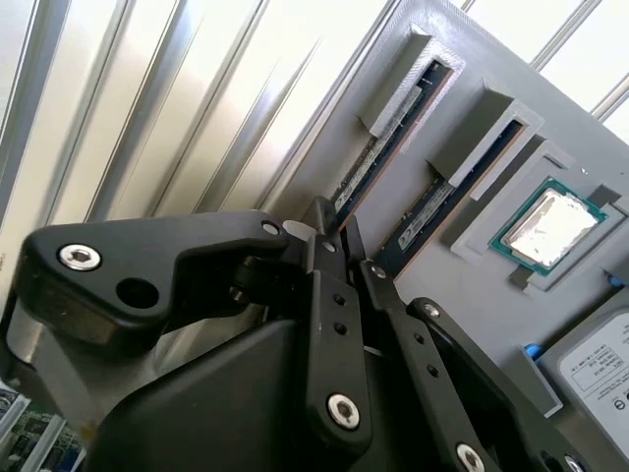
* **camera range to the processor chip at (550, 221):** 6 in.
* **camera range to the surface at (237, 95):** 6 in.
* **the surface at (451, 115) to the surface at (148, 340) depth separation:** 3 in.
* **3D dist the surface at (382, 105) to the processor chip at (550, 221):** 4 in.
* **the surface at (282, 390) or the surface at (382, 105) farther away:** The surface at (382, 105).
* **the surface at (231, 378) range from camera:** 3 in.
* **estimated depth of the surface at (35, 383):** 3 in.
